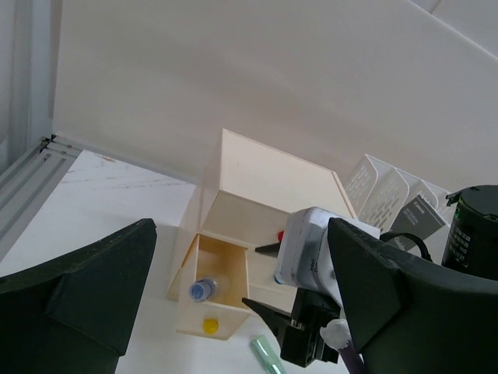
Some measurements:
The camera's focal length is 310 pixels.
Lateral offset direction of the yellow knob relative to the TCP: left or right?
left
How far should the end effector advance along its axis to be level with the yellow knob, in centimetres? Digits only.
2.0
How far should the hand move laterally to line up with the bottle located at (210, 287), in centimetres? Digits only. Positive means right.
-4.0
The bottle located at (210, 287): how far in front of the fingers, along the direction the hand points, in centimetres? Digits only.
5.1
